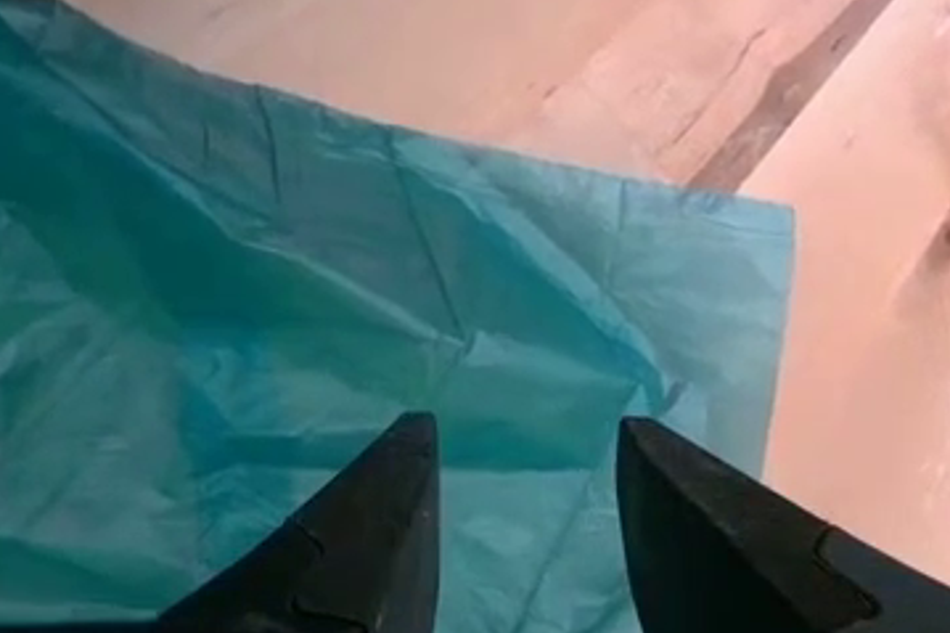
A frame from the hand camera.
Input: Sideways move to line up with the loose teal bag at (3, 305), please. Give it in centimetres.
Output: 7.9cm to the left
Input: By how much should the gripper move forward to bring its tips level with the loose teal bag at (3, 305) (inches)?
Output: 1.0in
